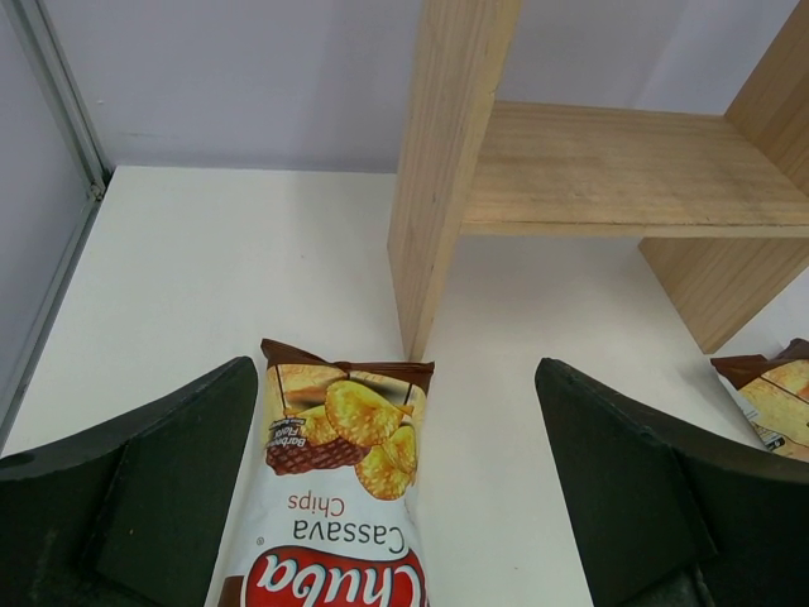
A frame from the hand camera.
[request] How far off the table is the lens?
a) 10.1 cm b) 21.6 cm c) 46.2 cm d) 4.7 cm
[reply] c
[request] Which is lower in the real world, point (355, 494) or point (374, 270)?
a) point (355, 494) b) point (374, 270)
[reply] b
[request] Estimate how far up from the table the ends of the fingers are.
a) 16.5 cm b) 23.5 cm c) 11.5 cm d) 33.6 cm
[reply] d
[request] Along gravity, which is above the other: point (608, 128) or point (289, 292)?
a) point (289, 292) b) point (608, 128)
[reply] b
